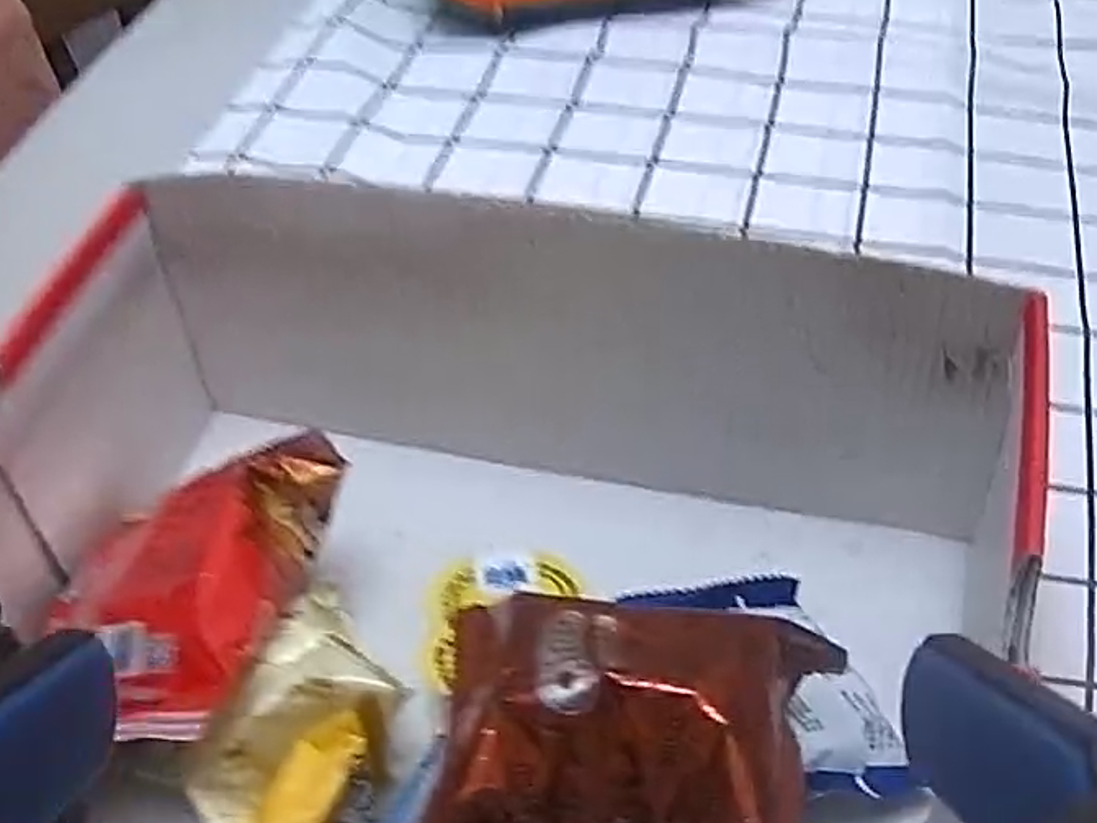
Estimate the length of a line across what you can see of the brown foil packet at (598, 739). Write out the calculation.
Physical size ≈ 7.8 cm
Endpoints: (447, 726), (800, 757)
Apparent size = √((800 - 447)² + (757 - 726)²) = 354 px
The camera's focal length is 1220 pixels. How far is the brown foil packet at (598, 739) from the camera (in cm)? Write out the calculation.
Distance = focal length · physical size / apparent size = 1220 · 7.8 / 354 = 26.9 cm
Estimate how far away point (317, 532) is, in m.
0.36
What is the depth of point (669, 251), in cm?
33.6
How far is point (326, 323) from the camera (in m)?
0.40
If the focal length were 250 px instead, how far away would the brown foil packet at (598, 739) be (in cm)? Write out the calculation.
Distance = focal length · physical size / apparent size = 250 · 7.8 / 354 = 5.5 cm
